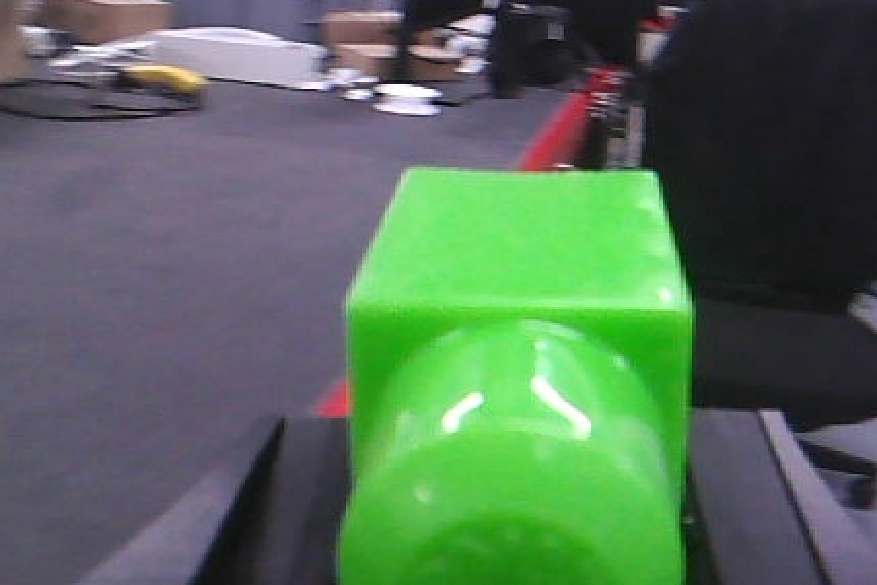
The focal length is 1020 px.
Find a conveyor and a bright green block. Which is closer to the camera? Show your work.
Conveyor: at (91, 260), depth ~ 102.4 cm
Bright green block: at (521, 361), depth ~ 8.9 cm
Comparison: 8.9 < 102.4
Closer to the camera: bright green block
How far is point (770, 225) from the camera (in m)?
2.065
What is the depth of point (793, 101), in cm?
203.8
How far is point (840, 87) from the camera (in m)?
2.031
